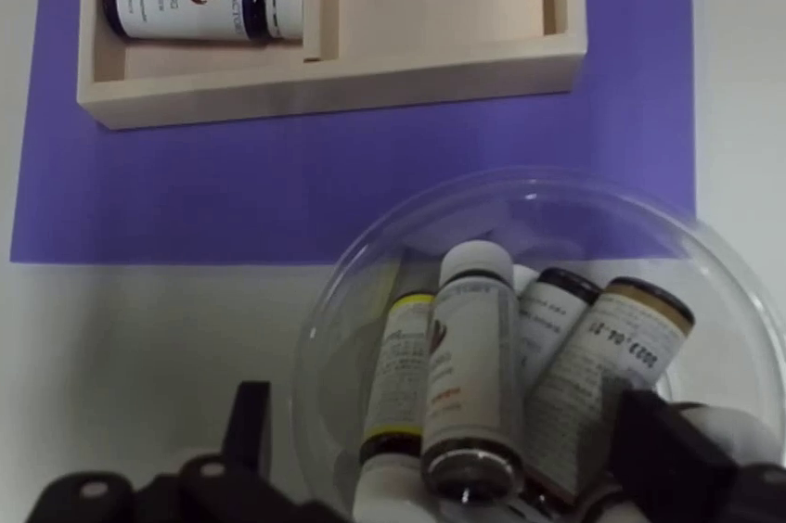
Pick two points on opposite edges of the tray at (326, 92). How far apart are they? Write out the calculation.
True size ≈ 17.9 cm
Opposite edges: (78, 64), (578, 64)
Size in pixels = 578 − 78 = 500 px
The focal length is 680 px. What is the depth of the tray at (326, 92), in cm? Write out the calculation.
Depth = focal length × true size / size in pixels = 680 × 17.9 / 500 = 24.3 cm
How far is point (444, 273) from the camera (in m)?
0.20
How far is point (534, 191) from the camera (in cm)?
24.1
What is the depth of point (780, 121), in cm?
23.2
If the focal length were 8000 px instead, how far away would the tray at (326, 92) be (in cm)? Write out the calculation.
Depth = focal length × true size / size in pixels = 8000 × 17.9 / 500 = 286.4 cm
